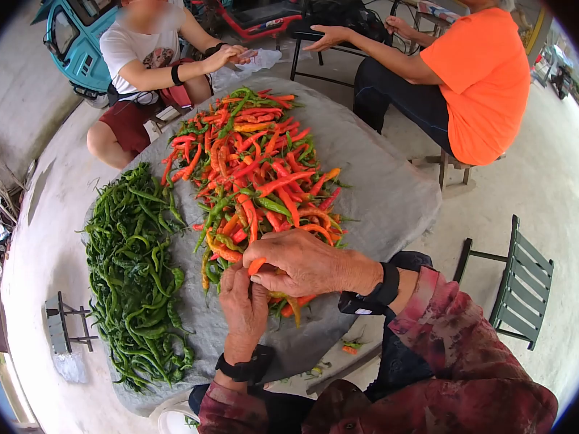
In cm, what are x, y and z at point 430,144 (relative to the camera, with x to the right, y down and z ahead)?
(71.7, -37.0, 92.1)

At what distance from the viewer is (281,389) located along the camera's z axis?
662 mm

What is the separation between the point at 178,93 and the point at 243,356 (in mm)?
898

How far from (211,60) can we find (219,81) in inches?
37.34

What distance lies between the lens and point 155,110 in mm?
902

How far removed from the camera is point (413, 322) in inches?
9.70

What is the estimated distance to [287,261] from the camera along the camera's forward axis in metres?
0.23

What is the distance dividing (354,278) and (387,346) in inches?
9.33

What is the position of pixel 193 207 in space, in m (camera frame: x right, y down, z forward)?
(-0.229, -0.024, 0.497)

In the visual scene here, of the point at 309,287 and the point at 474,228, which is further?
the point at 474,228

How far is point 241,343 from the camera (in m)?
0.28

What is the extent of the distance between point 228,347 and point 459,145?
778 mm

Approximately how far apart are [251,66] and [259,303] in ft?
5.16

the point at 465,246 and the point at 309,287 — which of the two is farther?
the point at 465,246

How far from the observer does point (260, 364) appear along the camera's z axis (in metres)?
0.31

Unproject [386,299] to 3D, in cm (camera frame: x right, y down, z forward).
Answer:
(12.2, 10.3, 24.7)

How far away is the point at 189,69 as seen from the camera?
52.4cm

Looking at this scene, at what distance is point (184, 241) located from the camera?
0.48m

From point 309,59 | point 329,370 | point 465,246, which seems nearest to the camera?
point 329,370

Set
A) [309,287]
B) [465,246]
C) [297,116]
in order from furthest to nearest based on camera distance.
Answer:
1. [465,246]
2. [297,116]
3. [309,287]

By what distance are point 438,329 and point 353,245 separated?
0.22 m

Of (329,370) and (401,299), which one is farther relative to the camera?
(329,370)

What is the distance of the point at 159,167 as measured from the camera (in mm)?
623
